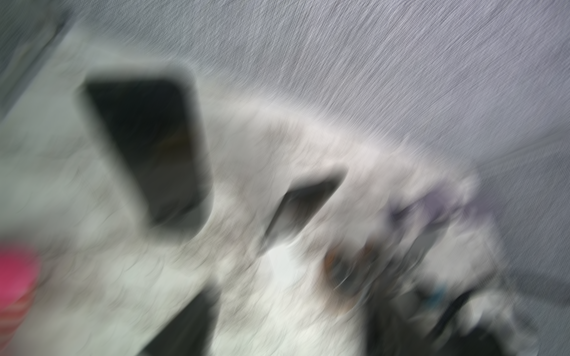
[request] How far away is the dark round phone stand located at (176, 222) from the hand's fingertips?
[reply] Close to 257 millimeters.
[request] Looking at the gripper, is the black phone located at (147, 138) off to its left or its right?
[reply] Left for the black phone located at (147, 138).
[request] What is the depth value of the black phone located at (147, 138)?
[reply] Around 176 millimeters.
